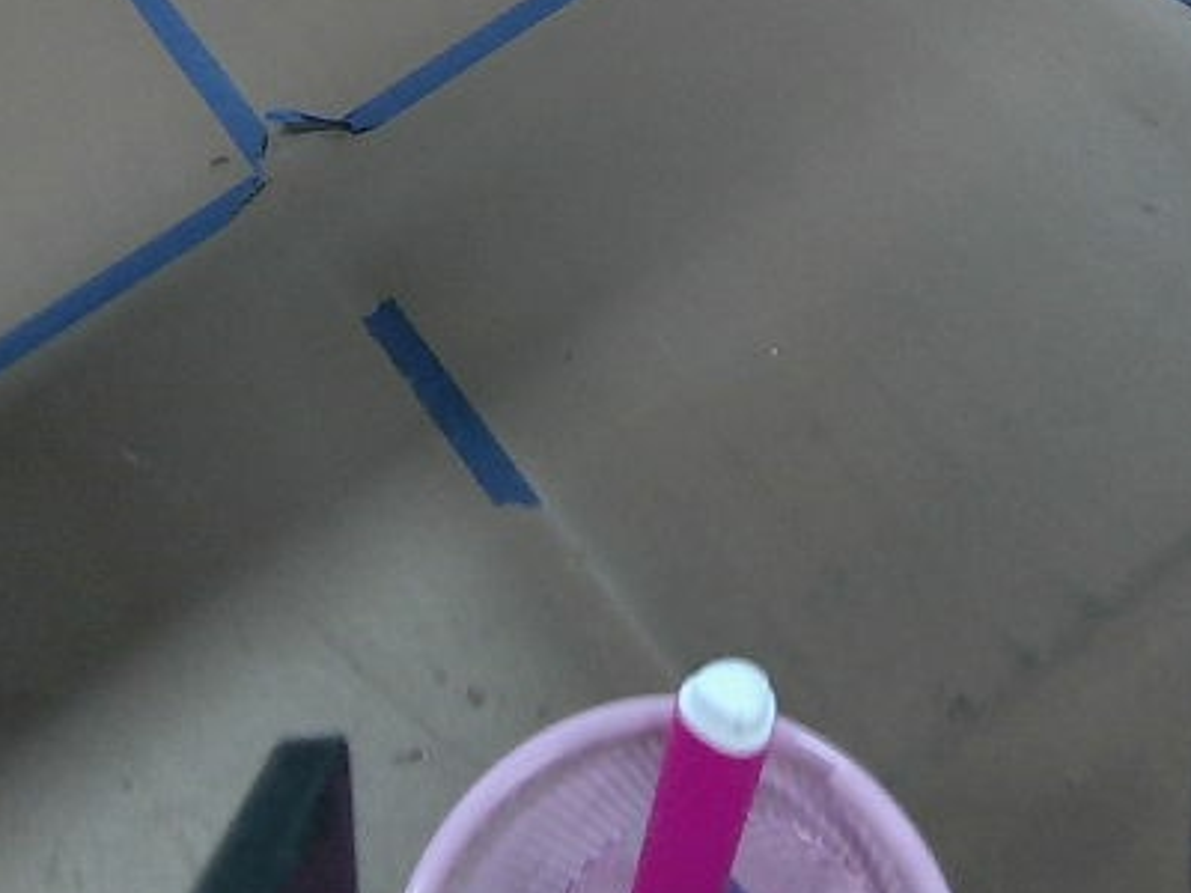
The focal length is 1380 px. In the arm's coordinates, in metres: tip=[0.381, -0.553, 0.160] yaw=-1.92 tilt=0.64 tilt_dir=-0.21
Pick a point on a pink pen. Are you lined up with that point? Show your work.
Pink pen: pixel (704, 817)
Spot straight below the gripper: (792, 875)
Gap right in the image: about -0.012 m
Gap up in the image: about 0.005 m
Image right, in the arm's axes = (cos(yaw), sin(yaw)) = (cos(-1.92), sin(-1.92)) = (-0.342, -0.940)
Image up, in the arm's axes = (-sin(yaw), cos(yaw)) = (0.940, -0.342)
Move = gap right * image right + gap up * image up = -0.012 * (-0.342, -0.940) + 0.005 * (0.940, -0.342) = (0.009, 0.010) m
Goal = tip + move = (0.381, -0.553) + (0.009, 0.010) = (0.390, -0.543) m
Distance to move = sqrt(0.009^2 + 0.010^2) = 0.013 m
Lined up (within 0.02 m)? 0.013 < 0.02, so yes
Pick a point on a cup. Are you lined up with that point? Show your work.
Cup: pixel (510, 861)
Spot straight below the gripper: (792, 875)
Gap right in the image: about -0.048 m
Gap up in the image: about 0.002 m
Image right, in the arm's axes = (cos(yaw), sin(yaw)) = (cos(-1.92), sin(-1.92)) = (-0.342, -0.940)
Image up, in the arm's axes = (-sin(yaw), cos(yaw)) = (0.940, -0.342)
Move = gap right * image right + gap up * image up = -0.048 * (-0.342, -0.940) + 0.002 * (0.940, -0.342) = (0.018, 0.044) m
Goal = tip + move = (0.381, -0.553) + (0.018, 0.044) = (0.399, -0.509) m
Distance to move = sqrt(0.018^2 + 0.044^2) = 0.048 m
Lined up (within 0.02 m)? 0.048 >= 0.02, so no
